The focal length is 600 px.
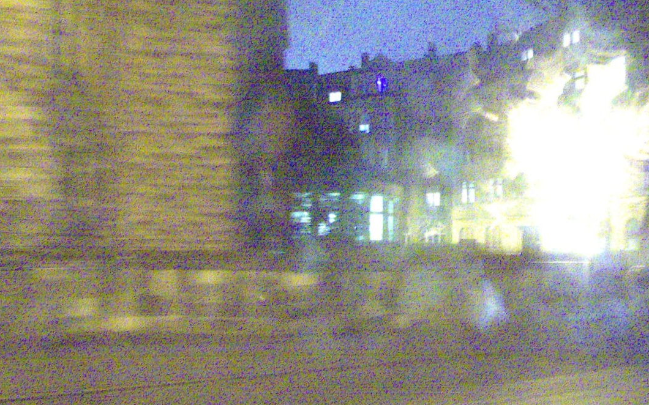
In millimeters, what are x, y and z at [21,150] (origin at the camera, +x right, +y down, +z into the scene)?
(-4456, -719, 9329)

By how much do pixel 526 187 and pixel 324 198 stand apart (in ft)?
115

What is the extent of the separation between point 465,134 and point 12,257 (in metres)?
49.4

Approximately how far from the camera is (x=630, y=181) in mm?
12070

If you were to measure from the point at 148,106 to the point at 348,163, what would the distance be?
629 centimetres

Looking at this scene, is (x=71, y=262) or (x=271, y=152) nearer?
(x=71, y=262)

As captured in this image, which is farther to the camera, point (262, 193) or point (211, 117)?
point (262, 193)

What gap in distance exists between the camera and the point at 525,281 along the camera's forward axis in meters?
11.1

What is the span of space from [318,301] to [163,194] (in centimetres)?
394

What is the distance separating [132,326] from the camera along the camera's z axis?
9126mm

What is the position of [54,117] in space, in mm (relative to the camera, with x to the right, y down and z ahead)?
(-4323, -1302, 10175)

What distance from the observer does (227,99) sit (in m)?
12.7

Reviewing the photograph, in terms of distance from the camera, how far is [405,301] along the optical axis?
32.6 feet

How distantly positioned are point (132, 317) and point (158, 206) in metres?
3.74

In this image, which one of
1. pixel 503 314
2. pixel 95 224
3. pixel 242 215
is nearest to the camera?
pixel 503 314

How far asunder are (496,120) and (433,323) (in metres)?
43.9

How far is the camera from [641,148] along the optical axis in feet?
39.1

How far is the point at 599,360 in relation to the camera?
24.2 ft

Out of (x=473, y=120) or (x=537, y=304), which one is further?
(x=473, y=120)

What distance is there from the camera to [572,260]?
11706mm

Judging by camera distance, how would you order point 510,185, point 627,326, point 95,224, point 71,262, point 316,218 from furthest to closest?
point 510,185, point 316,218, point 95,224, point 71,262, point 627,326

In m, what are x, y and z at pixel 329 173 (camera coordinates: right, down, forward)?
(0.15, -0.75, 16.38)

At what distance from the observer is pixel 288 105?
55.5 ft
